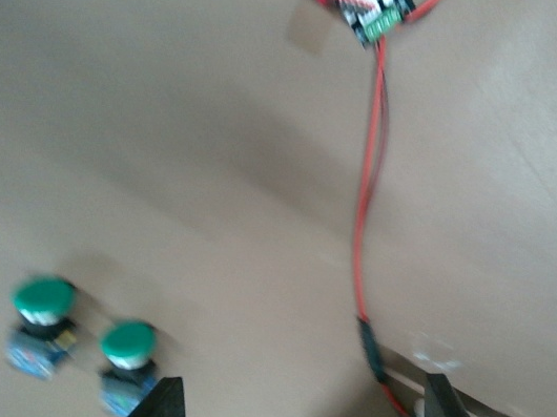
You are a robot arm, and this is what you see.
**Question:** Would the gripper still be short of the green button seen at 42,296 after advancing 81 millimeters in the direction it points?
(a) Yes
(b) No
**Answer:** a

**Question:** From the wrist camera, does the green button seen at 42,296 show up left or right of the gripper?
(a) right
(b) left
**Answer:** b

